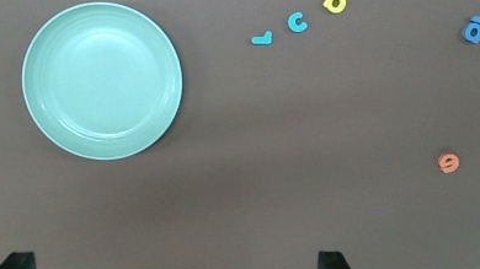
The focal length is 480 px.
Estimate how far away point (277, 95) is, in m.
0.622
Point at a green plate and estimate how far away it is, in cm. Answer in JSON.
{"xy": [101, 65], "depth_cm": 60.6}
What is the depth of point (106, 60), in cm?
60.5
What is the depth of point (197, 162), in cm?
63.1
